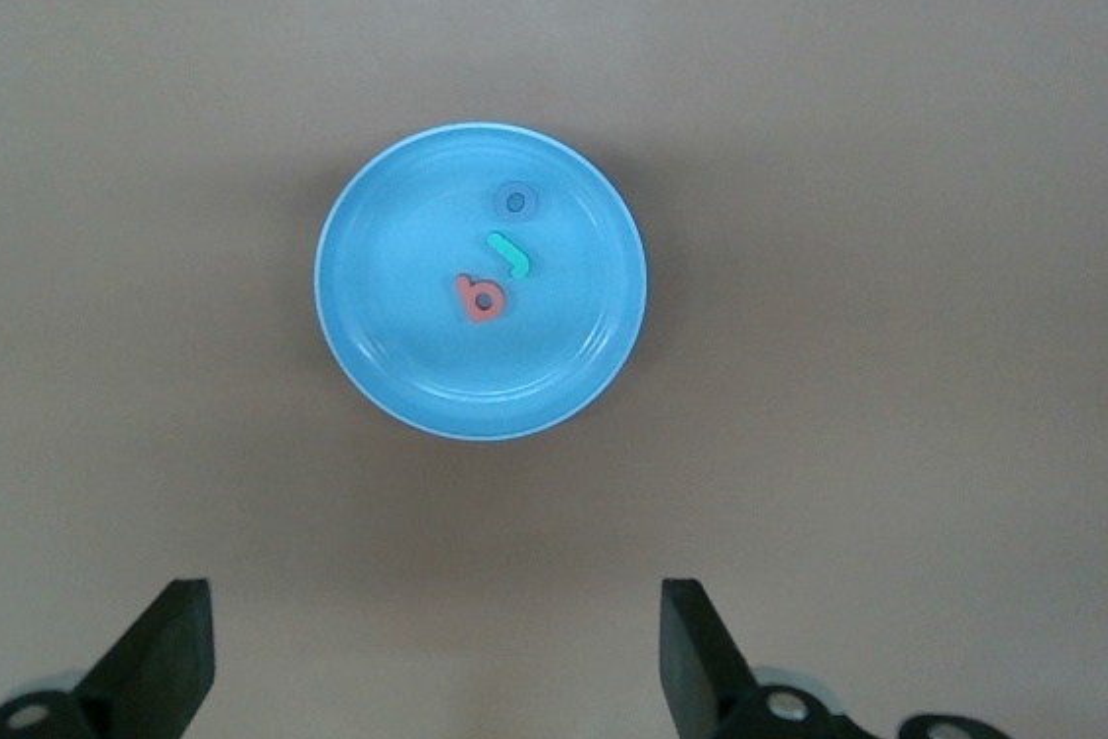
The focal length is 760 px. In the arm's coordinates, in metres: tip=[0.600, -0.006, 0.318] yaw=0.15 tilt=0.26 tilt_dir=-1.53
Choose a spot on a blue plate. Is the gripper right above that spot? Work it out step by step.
Blue plate: at (484, 268)
Spot straight below the gripper: (483, 232)
Error right in the image ≈ 0.000 m
Error up in the image ≈ -0.023 m
Image right, in the arm's axes = (cos(yaw), sin(yaw)) = (cos(0.15), sin(0.15)) = (0.989, 0.149)
Image up, in the arm's axes = (-sin(yaw), cos(yaw)) = (-0.149, 0.989)
Move = error right × image right + error up × image up = 0.000 × (0.989, 0.149) + (-0.023) × (-0.149, 0.989) = (0.003, -0.023) m
Target = tip + move = (0.600, -0.006) + (0.003, -0.023) = (0.603, -0.029) m
Distance to move = √(0.003² + (-0.023)²) = 0.023 m
Lined up (within 0.02 m)? 0.023 ≥ 0.02, so no
